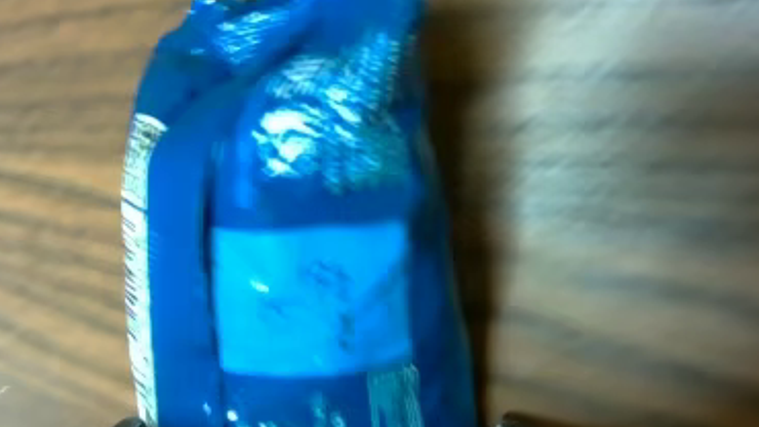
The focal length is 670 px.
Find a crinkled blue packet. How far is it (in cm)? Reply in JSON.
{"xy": [302, 368], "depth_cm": 7.8}
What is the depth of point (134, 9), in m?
0.124
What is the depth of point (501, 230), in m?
0.095
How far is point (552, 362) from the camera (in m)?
0.094
